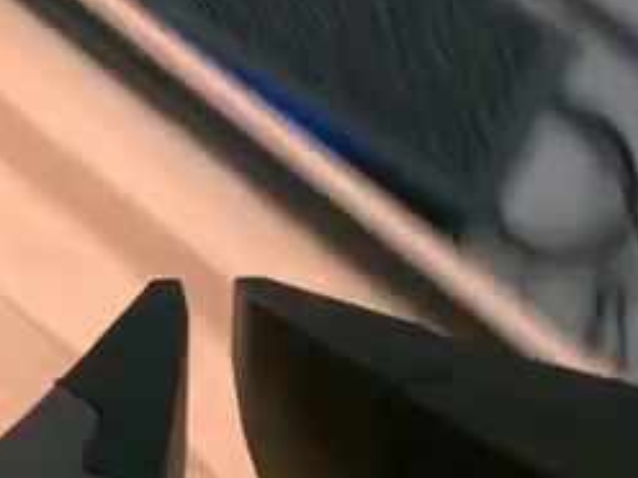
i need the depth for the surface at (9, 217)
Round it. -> I'd say 0.45 meters.
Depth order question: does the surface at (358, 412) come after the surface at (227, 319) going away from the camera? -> no
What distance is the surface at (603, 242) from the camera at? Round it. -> Approximately 1.58 meters.
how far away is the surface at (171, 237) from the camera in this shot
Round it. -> It's about 0.48 meters away.
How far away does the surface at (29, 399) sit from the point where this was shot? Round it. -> 0.44 meters from the camera.
